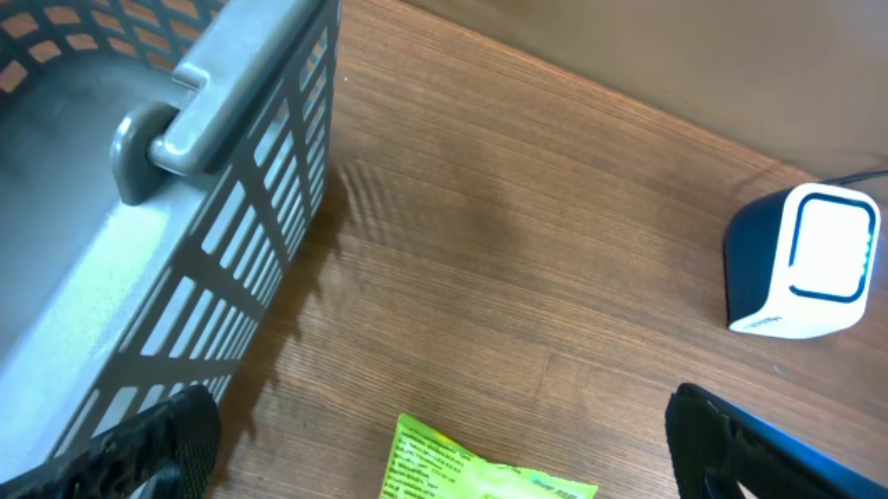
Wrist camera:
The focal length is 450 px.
Against the green snack bag at pixel (x=433, y=470), is the grey plastic basket at pixel (x=164, y=164) farther from or nearer to the camera? Pick farther or closer.
a: farther
b: closer
b
Which way along the image's horizontal axis does the grey plastic basket at pixel (x=164, y=164) need to go to meet the white barcode scanner at pixel (x=802, y=233)? Pick left or right.
a: left
b: right
b
is the grey plastic basket at pixel (x=164, y=164) left or right of the green snack bag at pixel (x=433, y=470) in this picture?
a: left
b: right
a
In the image, should the grey plastic basket at pixel (x=164, y=164) move up or down to reach the green snack bag at pixel (x=433, y=470)?
a: down
b: up
a
Considering only the image's vertical axis, to reach the white barcode scanner at pixel (x=802, y=233), which way does the green snack bag at pixel (x=433, y=470) need to move?
a: up
b: down
a
would the white barcode scanner at pixel (x=802, y=233) travel farther from the camera or closer to it on its way to the grey plastic basket at pixel (x=164, y=164)?
a: closer
b: farther
a
